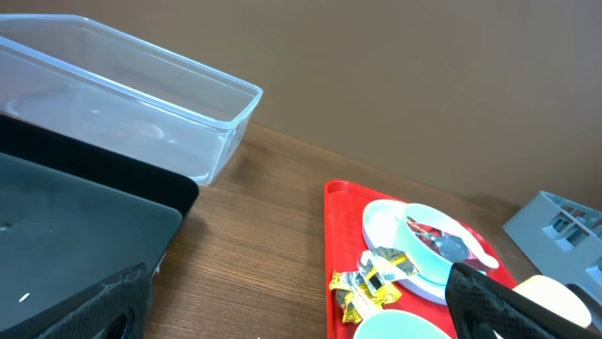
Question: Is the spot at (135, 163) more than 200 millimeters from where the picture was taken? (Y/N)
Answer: Y

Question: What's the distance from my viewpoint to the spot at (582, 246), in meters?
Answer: It's 0.484 meters away.

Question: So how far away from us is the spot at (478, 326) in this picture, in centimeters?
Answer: The camera is 8.1 centimeters from the spot at (478, 326).

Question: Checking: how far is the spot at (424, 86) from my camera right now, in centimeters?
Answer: Approximately 56.7 centimeters.

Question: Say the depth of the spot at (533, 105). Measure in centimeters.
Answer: The camera is 57.9 centimeters from the spot at (533, 105).

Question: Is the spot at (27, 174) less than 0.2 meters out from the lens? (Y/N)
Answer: N

